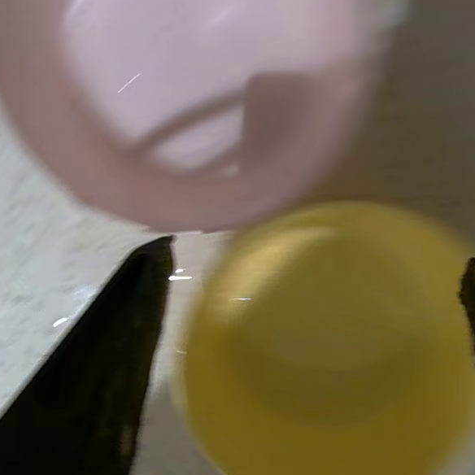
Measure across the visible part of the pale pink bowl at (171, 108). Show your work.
Actual size ≈ 13.6 cm
Endpoints: (3, 108), (364, 108)
Size in the image = 364 − 3 = 361 px
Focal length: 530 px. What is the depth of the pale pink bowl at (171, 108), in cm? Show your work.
Depth = focal length × actual size / size in the image = 530 × 13.6 / 361 = 20.0 cm
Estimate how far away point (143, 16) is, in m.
0.20
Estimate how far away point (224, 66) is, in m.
0.21
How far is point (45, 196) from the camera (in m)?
0.22
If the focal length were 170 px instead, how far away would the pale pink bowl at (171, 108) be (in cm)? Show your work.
Depth = focal length × actual size / size in the image = 170 × 13.6 / 361 = 6.4 cm
